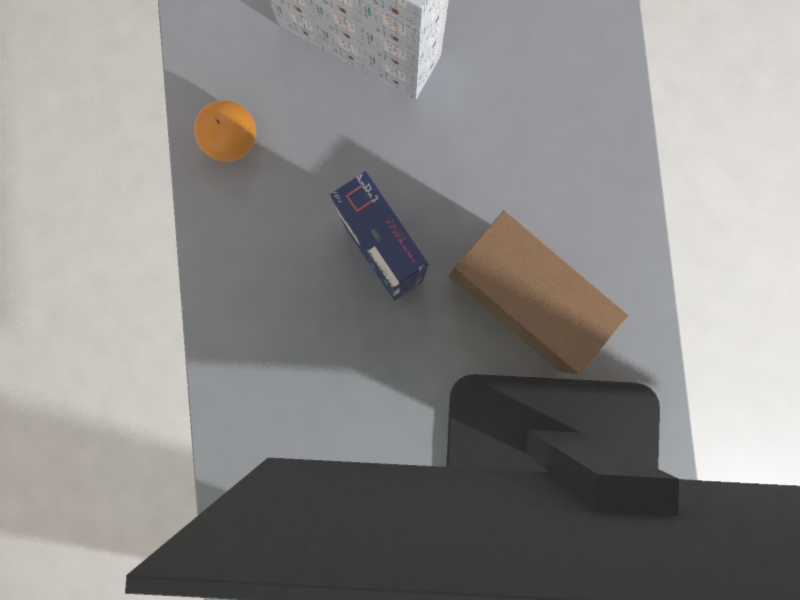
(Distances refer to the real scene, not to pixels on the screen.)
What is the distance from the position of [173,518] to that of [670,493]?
1424mm

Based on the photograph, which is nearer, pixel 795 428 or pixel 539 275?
pixel 539 275

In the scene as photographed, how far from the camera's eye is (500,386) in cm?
76.7

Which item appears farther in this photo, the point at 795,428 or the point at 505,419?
the point at 795,428

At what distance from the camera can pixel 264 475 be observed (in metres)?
0.57

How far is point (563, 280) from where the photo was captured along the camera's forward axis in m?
0.70

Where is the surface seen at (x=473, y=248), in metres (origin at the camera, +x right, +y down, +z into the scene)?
(0.070, -0.049, 0.698)

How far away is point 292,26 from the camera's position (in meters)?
0.78

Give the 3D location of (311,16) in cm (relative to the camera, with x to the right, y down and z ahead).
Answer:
(-8.7, -28.0, 72.5)

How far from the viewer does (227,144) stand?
2.436ft

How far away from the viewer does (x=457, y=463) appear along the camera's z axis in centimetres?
76.2

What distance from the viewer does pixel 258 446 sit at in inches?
30.44

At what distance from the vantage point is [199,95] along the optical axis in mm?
798

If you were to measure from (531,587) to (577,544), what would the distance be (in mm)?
90

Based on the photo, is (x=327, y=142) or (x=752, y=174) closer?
(x=327, y=142)

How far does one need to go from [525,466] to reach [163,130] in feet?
4.34

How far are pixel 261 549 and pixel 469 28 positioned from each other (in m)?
0.62

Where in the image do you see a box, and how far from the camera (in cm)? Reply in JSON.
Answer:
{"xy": [380, 235], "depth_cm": 61.5}
